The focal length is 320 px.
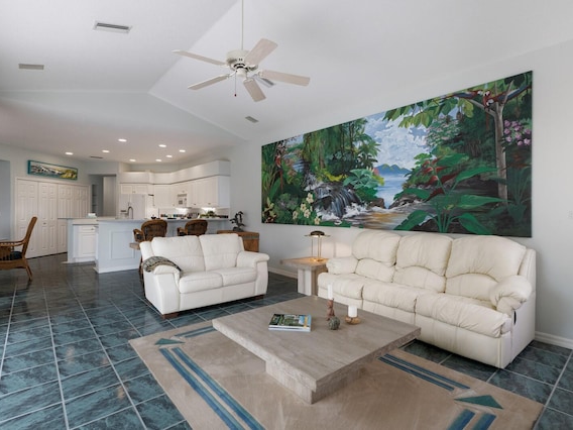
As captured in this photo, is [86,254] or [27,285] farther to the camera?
[86,254]

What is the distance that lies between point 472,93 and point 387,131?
1116 mm

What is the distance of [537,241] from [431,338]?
4.92 feet

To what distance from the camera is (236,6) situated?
353 cm

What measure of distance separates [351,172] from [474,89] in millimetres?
1908

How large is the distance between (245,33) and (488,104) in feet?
9.50

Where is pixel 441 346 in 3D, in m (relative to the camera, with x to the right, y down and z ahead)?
(1.37, 1.16, 2.84)

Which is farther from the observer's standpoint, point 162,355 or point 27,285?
point 27,285

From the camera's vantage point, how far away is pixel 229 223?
26.2ft

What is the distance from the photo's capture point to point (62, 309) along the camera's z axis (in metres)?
4.06

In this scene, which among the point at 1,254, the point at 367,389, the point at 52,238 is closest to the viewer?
the point at 367,389

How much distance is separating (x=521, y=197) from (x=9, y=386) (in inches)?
186

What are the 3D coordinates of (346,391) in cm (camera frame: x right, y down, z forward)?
(42, 124, 226)

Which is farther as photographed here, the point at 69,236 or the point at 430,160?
the point at 69,236

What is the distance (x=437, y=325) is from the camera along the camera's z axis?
2.88 metres

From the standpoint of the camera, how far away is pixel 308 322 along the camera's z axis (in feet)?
8.05

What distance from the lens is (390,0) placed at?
306 cm

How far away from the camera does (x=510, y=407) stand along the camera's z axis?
81.3 inches

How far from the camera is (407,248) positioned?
12.6 ft

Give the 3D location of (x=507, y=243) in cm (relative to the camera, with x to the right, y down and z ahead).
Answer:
(215, 28, 313)

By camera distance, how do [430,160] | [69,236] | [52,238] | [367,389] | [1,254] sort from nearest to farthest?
[367,389] < [430,160] < [1,254] < [69,236] < [52,238]

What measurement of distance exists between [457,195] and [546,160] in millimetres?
873

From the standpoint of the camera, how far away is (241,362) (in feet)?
8.72
